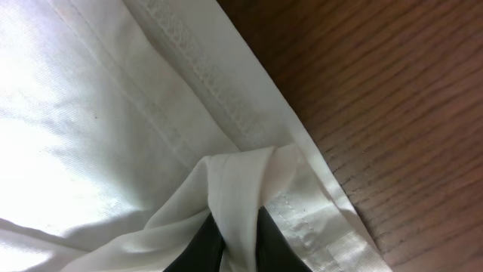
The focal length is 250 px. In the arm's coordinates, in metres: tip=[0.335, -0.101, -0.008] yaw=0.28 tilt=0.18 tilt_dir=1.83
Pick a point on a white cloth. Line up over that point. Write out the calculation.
White cloth: pixel (131, 99)
Going straight down, the gripper lands at: (238, 224)
Offset right in the image ≈ -0.037 m
Offset up in the image ≈ 0.048 m
Image right, in the arm's axes = (cos(yaw), sin(yaw)) = (cos(0.28), sin(0.28)) = (0.961, 0.276)
Image up, in the arm's axes = (-sin(yaw), cos(yaw)) = (-0.276, 0.961)
Move = offset right · image right + offset up · image up = -0.037 · (0.961, 0.276) + 0.048 · (-0.276, 0.961) = (-0.049, 0.036) m
New position = tip + move = (0.335, -0.101) + (-0.049, 0.036) = (0.286, -0.065) m
Distance to move = √((-0.049)² + 0.036²) = 0.061 m
Lined up to begin with (within 0.02 m)? 0.061 ≥ 0.02, so no
